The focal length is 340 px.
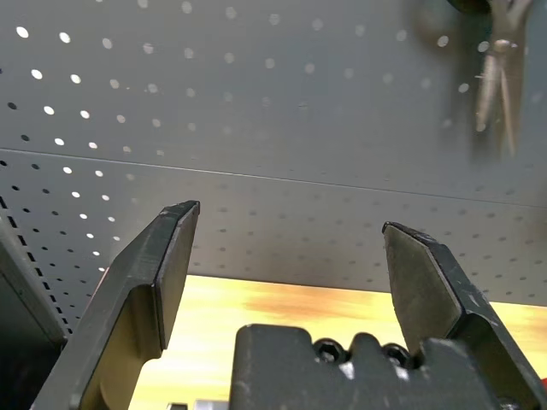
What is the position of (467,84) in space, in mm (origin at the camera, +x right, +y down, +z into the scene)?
(121, -76, 199)

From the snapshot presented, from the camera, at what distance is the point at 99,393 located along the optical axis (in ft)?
0.199

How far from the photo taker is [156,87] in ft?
0.678

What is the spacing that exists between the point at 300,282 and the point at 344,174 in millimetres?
129

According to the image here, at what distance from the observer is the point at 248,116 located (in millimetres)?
217

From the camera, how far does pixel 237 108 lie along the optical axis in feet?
0.701

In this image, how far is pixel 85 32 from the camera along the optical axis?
189mm

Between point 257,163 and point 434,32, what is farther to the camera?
point 257,163

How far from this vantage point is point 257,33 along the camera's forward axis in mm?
185

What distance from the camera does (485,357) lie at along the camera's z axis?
7.3 cm

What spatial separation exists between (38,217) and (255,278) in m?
0.197

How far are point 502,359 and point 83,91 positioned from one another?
0.799 feet

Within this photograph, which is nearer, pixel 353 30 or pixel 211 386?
pixel 353 30

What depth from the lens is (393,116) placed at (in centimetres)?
21.4

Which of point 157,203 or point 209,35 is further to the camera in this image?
point 157,203

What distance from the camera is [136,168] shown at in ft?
0.805

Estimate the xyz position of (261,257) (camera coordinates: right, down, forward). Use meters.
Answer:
(-0.007, 0.044, 0.303)

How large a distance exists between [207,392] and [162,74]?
0.754 feet

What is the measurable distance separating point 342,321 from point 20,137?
0.295m

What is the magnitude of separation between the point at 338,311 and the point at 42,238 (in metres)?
0.278

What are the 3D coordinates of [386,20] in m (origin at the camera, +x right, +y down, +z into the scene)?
(0.064, -0.102, 0.178)
